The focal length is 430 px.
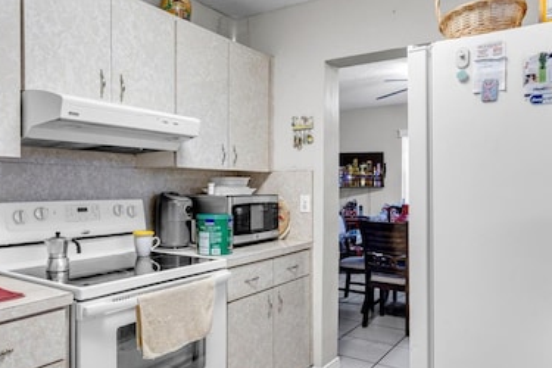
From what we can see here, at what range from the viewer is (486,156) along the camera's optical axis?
137 centimetres

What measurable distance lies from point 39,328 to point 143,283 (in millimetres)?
397

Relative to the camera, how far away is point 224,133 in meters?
2.59

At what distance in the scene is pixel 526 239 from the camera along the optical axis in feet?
4.30

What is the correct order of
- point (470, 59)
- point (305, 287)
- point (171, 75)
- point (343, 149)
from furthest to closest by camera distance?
1. point (343, 149)
2. point (305, 287)
3. point (171, 75)
4. point (470, 59)

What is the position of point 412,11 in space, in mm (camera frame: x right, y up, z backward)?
(792, 1008, -2518)

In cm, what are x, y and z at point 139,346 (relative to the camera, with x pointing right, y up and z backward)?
(-51, -61, -162)

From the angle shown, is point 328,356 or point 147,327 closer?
point 147,327

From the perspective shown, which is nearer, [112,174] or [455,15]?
[455,15]

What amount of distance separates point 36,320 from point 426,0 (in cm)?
247

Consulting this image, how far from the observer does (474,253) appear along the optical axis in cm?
139

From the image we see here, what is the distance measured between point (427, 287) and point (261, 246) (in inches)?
49.5

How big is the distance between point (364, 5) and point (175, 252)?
1875 mm

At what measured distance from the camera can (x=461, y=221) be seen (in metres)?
1.41

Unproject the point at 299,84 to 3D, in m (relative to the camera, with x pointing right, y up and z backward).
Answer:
(0.16, 0.68, -2.93)

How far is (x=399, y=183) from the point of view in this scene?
6730 mm

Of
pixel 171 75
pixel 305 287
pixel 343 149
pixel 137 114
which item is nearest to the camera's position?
pixel 137 114

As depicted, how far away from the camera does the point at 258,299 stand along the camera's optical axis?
238cm

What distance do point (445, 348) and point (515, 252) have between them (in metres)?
0.39

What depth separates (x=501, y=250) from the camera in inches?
53.0

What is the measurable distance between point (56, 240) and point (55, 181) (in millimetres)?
373

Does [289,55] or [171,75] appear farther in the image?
[289,55]

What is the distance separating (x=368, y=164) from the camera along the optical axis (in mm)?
6892
